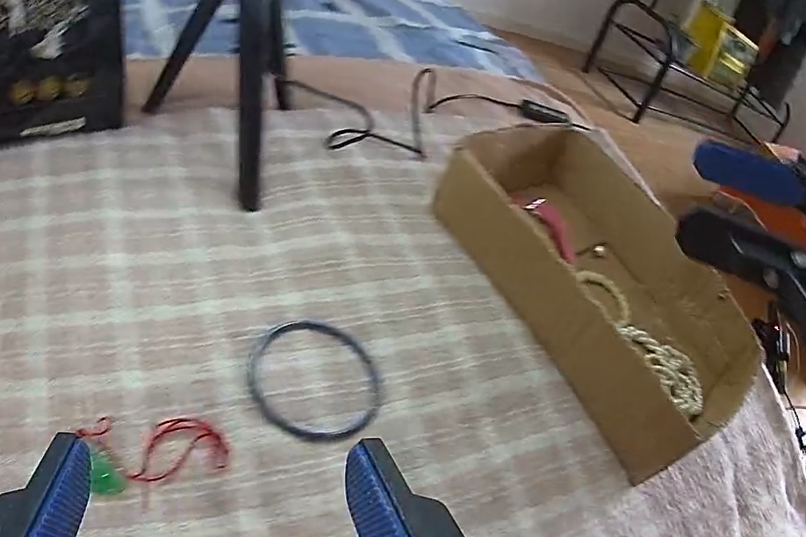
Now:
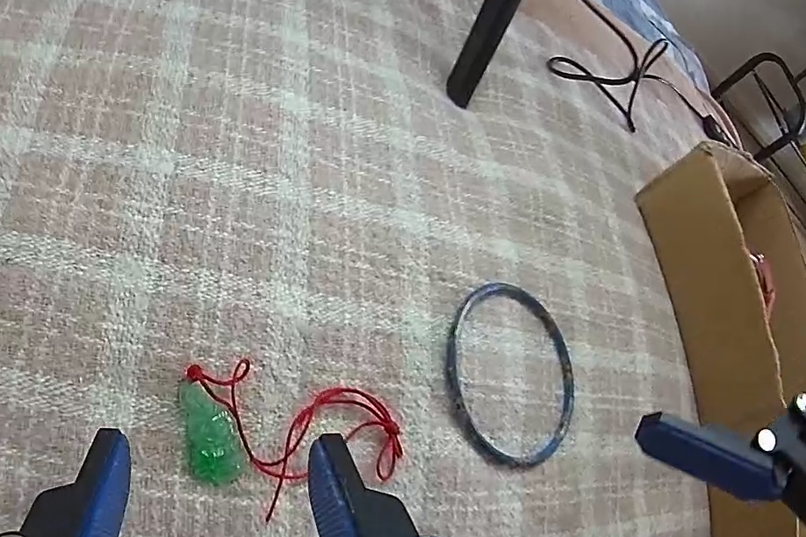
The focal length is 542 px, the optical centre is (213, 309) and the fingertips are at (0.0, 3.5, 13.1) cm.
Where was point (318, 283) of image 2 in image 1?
[149, 365]
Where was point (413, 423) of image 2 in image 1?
[234, 429]
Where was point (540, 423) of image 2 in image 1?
[350, 405]
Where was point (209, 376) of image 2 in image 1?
[89, 433]
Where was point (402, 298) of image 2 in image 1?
[210, 356]
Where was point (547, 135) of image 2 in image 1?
[326, 201]
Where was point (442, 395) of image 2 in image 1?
[253, 407]
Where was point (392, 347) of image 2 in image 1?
[208, 388]
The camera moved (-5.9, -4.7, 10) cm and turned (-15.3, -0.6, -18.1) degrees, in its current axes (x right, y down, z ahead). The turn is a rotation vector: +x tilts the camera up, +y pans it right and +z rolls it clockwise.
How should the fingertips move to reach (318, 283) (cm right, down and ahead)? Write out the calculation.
In image 1: (149, 365)
Lens distortion: small
Without the rotation = (149, 365) rotated by (15.3, 0.6, 18.1) degrees = (162, 199)
Parallax in x = 162 - 318 = -156 px
Pixels from centre = 162 - 213 = -51 px
Depth = (focal length * move right - pixels from centre * move ahead) / parallax = (542 * (-5.9) - (-51) * 10) / (-156) = (-3197.8 - (-510)) / (-156) = -2687.8 / (-156) = 17.2 cm
Right of the camera = (x - centre x) * depth / focal length = (318 - 213) * 17.2 / 542 = 3.3 cm
Down from the camera = (y - centre y) * depth / focal length = (283 - 309) * 17.2 / 542 = -0.8 cm
From the fingertips = (right, down, depth) - fingertips = (3.3, -0.8, 17.2) - (0.0, 3.5, 13.1) = (3.3, -4.3, 4.1) cm
Would the fingertips close on that exact spot? no
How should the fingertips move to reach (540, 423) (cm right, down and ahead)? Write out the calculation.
In image 1: (350, 405)
Lens distortion: too large to triangulate
Depth ~ 17.7 cm
Right of the camera ~ 12.5 cm
Down from the camera ~ 4.4 cm
From the fingertips = (right, down, depth) - fingertips = (12.5, 4.4, 17.7) - (0.0, 3.5, 13.1) = (12.5, 0.9, 4.6) cm
Would the fingertips close on that exact spot? no
